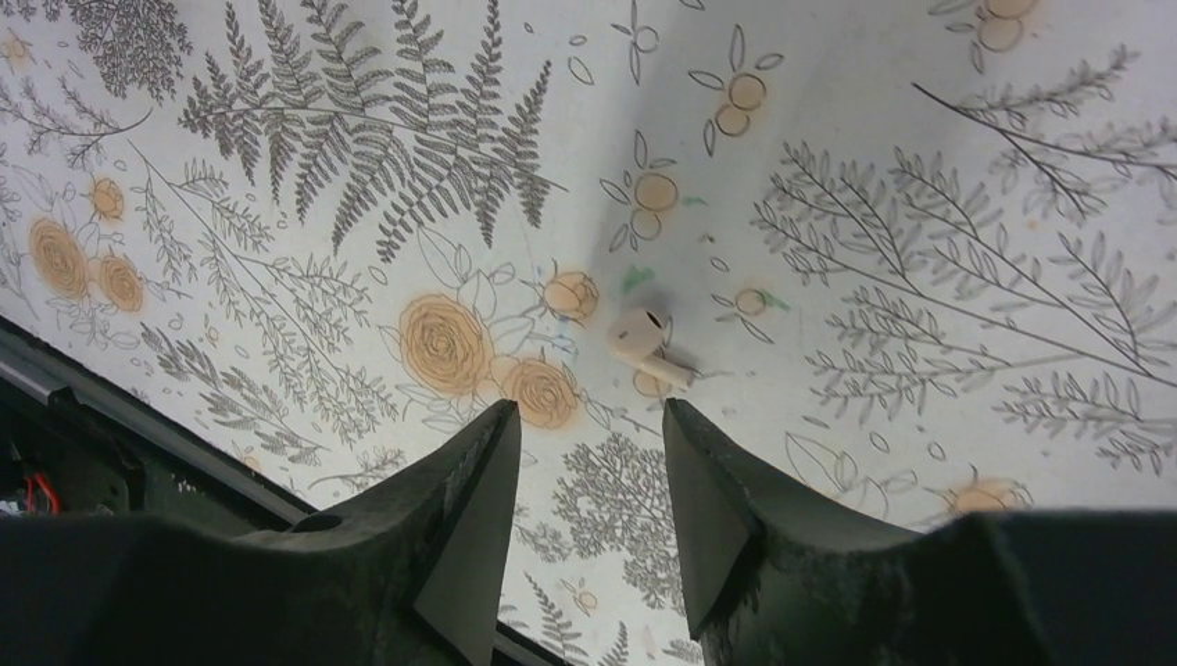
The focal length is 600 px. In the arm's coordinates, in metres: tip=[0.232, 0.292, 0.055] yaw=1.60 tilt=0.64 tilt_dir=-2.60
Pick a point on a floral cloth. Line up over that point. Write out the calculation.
Floral cloth: at (902, 167)
Going straight down, the gripper lands at: (638, 359)
Error right in the image: about 0.068 m
Error up in the image: about 0.057 m
Image right, in the arm's axes = (cos(yaw), sin(yaw)) = (cos(1.60), sin(1.60)) = (-0.029, 1.000)
Image up, in the arm's axes = (-sin(yaw), cos(yaw)) = (-1.000, -0.029)
Move = error right * image right + error up * image up = 0.068 * (-0.029, 1.000) + 0.057 * (-1.000, -0.029) = (-0.059, 0.066) m
New position = tip + move = (0.232, 0.292) + (-0.059, 0.066) = (0.173, 0.358) m
Distance to move = sqrt((-0.059)^2 + 0.066^2) = 0.089 m
Lined up before the move (within 0.02 m)? 0.089 >= 0.02, so no
